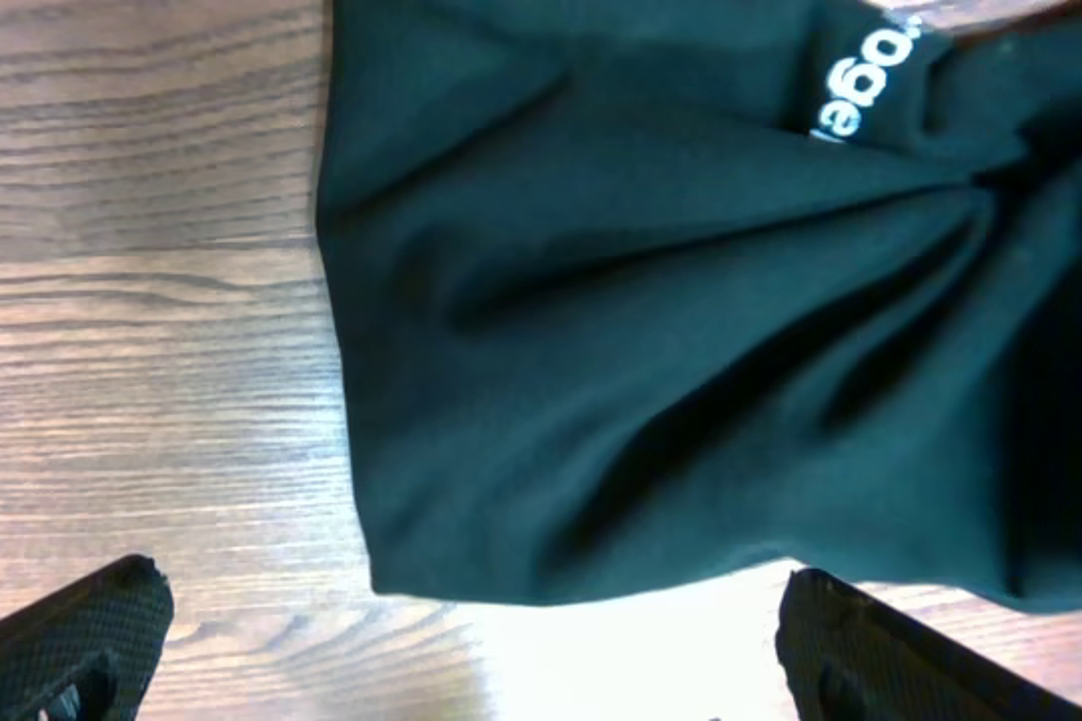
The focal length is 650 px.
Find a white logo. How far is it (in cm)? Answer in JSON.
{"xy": [858, 77], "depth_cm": 16.6}
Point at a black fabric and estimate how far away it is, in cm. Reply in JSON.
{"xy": [728, 337], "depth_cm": 20.0}
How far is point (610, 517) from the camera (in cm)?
23.1
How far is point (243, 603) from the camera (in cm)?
26.6
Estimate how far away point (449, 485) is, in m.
0.223
